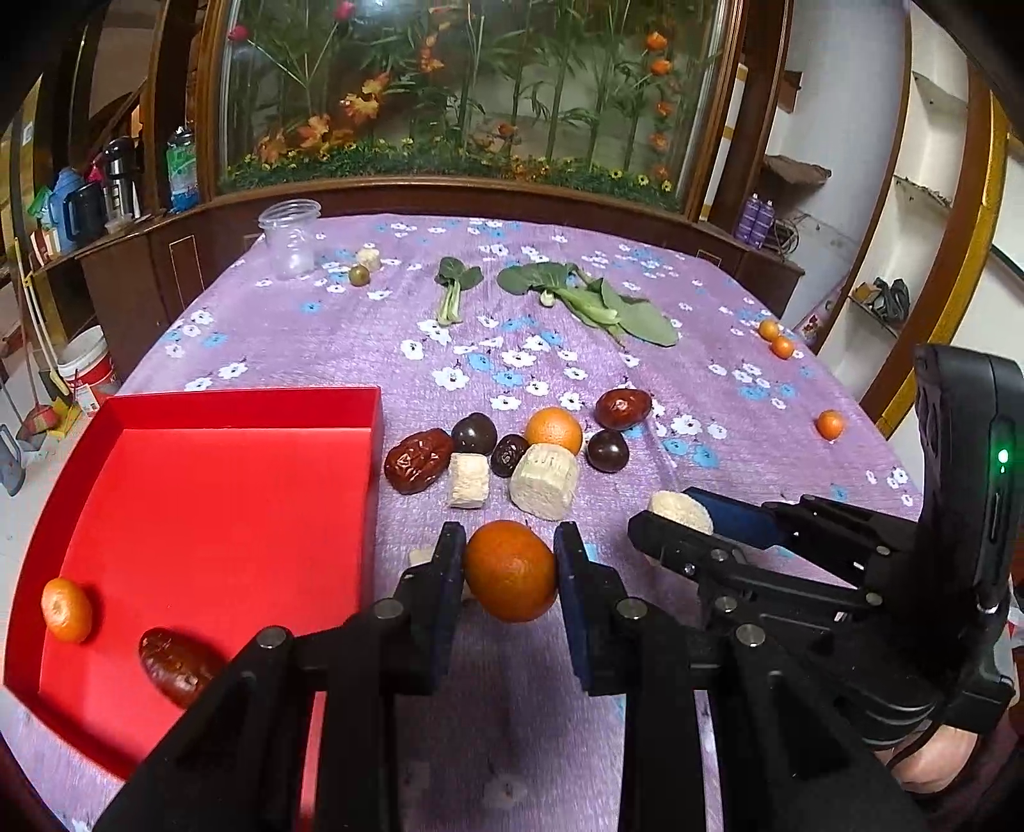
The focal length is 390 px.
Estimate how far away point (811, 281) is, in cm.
126.8
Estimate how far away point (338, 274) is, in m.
0.404
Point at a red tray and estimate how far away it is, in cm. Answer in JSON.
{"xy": [222, 515], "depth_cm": 17.5}
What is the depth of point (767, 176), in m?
1.129
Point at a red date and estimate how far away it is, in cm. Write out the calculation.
Location: (421, 457)
Edges: (390, 483), (449, 435)
Apparent size = sqrt((449 - 390)^2 + (483 - 435)^2) = 76 px
Actual size: about 4.3 cm
Depth = focal length * actual size / apparent size = 390 * 4.3 / 76 = 22.1 cm
